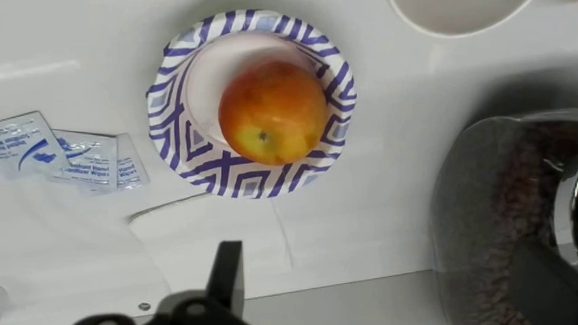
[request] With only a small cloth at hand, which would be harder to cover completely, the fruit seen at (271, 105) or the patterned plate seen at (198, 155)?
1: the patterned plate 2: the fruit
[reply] 1
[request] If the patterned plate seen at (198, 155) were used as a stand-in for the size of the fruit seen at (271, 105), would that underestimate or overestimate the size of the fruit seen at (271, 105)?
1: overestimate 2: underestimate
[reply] 1
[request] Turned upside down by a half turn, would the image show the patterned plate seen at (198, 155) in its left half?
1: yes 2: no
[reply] 2
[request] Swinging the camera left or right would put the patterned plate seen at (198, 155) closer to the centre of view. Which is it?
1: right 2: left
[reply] 2
